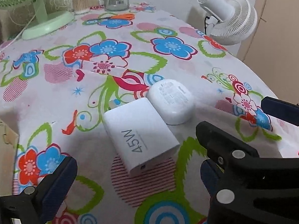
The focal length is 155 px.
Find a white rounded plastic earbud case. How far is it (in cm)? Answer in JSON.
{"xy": [171, 103], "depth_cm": 14.8}
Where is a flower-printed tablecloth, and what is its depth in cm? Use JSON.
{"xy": [161, 223], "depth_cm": 10.1}
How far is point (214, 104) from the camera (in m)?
0.173
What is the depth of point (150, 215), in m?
0.105
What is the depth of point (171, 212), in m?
0.106
